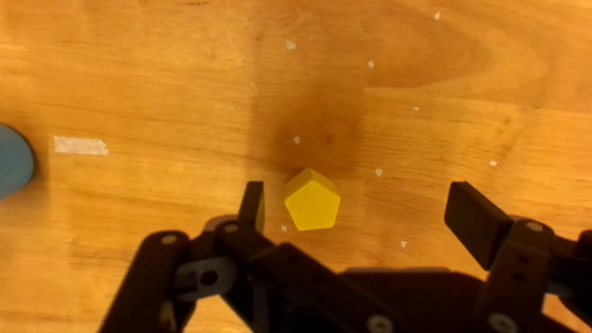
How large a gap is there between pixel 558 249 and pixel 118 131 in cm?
29.0

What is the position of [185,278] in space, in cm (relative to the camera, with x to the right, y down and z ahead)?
(-3.5, 3.5, 10.7)

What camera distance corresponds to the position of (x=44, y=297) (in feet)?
1.03

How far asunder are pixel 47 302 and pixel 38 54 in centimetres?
22.1

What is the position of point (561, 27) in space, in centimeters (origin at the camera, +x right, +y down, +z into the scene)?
(20.0, -10.7, 25.9)

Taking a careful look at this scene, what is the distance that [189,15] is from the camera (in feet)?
0.83

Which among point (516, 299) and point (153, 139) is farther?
point (153, 139)

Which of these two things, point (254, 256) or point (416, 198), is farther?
point (416, 198)

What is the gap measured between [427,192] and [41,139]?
321mm

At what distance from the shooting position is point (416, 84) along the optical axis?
26.7 cm

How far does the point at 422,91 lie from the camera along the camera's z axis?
0.881 feet

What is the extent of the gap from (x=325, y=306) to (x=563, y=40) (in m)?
0.30

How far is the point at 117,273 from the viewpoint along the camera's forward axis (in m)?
0.31

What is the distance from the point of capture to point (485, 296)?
0.07 meters

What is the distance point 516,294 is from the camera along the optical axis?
0.251 ft

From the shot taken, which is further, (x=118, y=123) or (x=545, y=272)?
(x=118, y=123)

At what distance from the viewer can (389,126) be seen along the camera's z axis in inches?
10.83

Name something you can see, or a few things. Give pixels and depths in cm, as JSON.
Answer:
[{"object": "cup", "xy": [13, 162], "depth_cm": 25.0}, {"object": "cube", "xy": [314, 204], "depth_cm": 24.6}]
